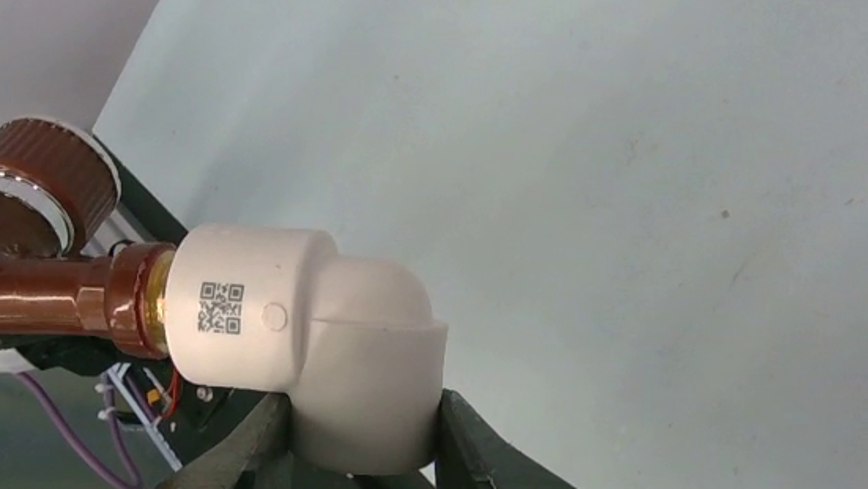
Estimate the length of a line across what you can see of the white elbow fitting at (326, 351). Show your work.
Real size ≈ 5.9 cm
Edges: (166, 326), (442, 369)
Size in pixels = sqrt((442 - 166)^2 + (369 - 326)^2) = 279 px
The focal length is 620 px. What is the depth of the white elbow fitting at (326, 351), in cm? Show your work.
Depth = focal length * real size / size in pixels = 620 * 5.9 / 279 = 13.1 cm
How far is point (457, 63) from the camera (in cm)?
45.0
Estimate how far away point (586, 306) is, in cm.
38.7
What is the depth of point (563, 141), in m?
0.405
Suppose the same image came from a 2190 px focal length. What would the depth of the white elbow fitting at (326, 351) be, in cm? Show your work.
Depth = focal length * real size / size in pixels = 2190 * 5.9 / 279 = 46.3 cm
